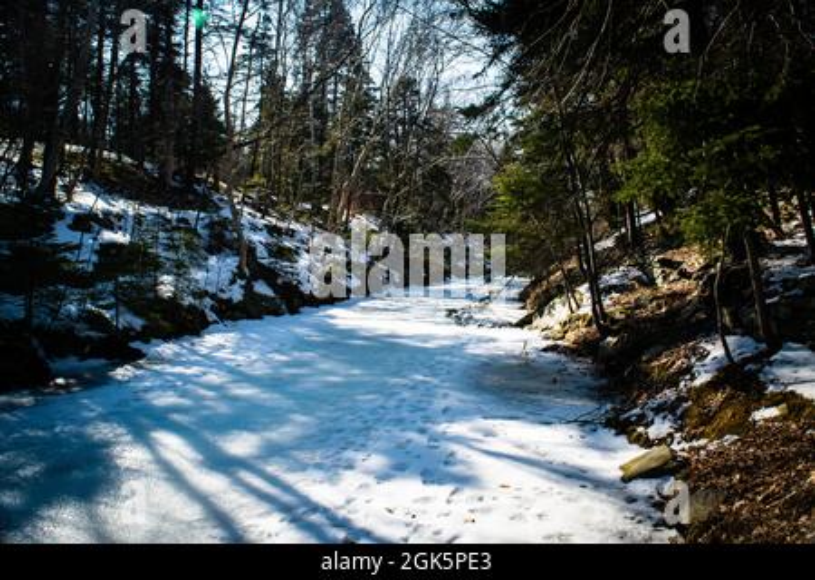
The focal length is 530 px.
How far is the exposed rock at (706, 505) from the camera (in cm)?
409.4
